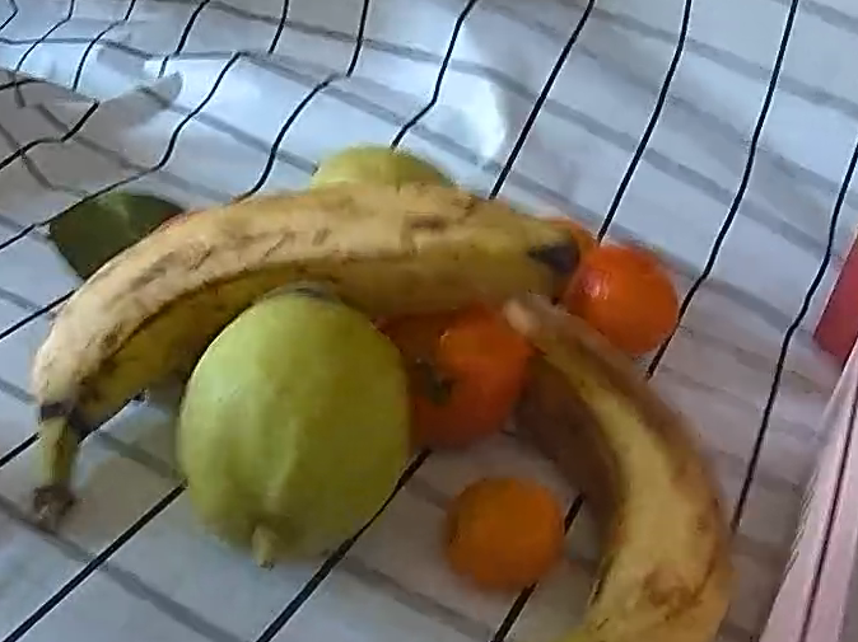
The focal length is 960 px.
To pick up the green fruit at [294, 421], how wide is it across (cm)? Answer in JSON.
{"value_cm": 5.5}
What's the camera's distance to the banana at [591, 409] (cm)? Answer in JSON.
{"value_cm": 26.0}
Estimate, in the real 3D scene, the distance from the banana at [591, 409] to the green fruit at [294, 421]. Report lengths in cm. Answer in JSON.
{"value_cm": 9.6}
